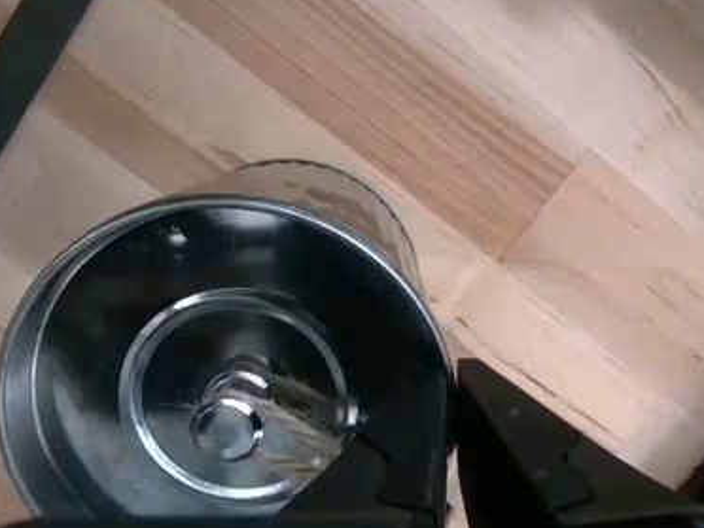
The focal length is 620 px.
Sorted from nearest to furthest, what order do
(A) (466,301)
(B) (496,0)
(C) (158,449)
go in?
(C) (158,449) < (B) (496,0) < (A) (466,301)

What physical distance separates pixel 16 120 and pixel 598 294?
0.546ft

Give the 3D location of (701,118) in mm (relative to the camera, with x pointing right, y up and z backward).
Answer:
(96, 40, -162)

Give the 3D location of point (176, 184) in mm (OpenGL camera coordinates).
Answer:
(-47, 21, -169)

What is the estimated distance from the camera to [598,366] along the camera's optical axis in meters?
0.181

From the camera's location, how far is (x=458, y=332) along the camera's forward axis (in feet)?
0.588

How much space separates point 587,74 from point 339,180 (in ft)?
0.236

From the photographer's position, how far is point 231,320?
10.5 centimetres

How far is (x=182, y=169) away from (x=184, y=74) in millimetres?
24

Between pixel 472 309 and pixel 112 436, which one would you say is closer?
pixel 112 436

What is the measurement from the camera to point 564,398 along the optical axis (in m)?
0.184

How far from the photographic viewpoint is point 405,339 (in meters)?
0.101

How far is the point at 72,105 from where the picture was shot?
0.540ft

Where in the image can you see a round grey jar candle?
[226, 398]

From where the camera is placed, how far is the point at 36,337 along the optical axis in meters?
0.107

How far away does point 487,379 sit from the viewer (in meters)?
0.093
